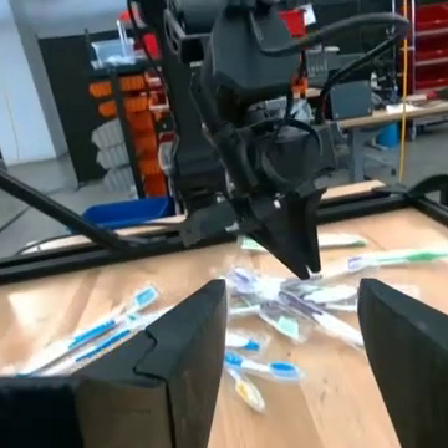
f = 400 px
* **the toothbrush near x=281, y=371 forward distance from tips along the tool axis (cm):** 20
